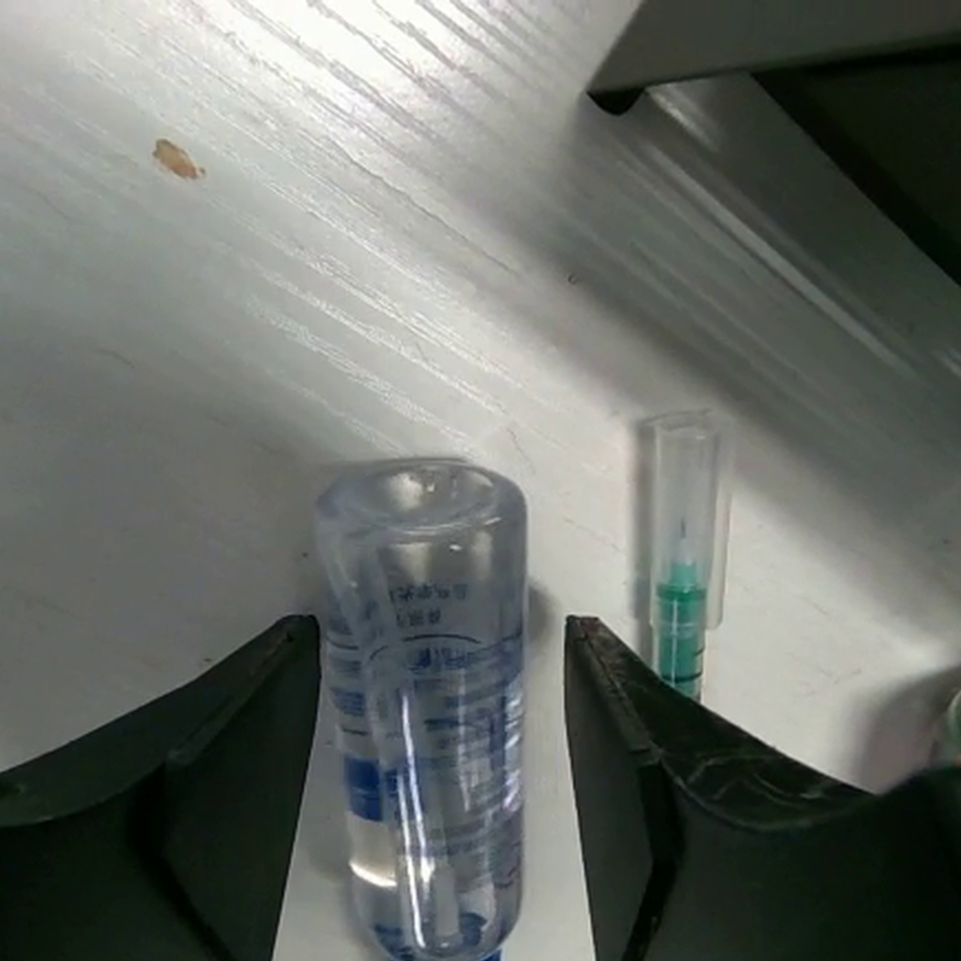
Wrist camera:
- Which is in closer range of the fingertips, the thin green pen at (679,594) or the blue-and-white tube at (422,708)? Reply in plain English.
- Comparing distances from the fingertips to the thin green pen at (679,594) and to the blue-and-white tube at (422,708), the shorter one belongs to the blue-and-white tube.
